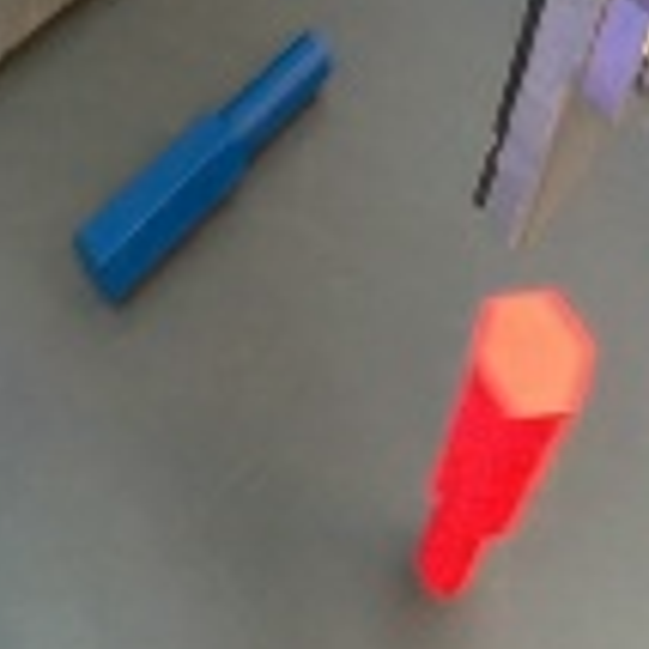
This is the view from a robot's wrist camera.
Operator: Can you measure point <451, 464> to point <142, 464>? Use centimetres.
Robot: 10.3 centimetres
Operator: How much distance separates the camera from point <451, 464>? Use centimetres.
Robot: 22.5 centimetres
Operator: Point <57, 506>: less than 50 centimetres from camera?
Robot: Yes
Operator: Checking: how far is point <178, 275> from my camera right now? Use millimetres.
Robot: 310 millimetres
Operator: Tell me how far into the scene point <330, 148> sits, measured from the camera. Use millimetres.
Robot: 332 millimetres
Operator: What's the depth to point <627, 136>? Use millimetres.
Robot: 342 millimetres
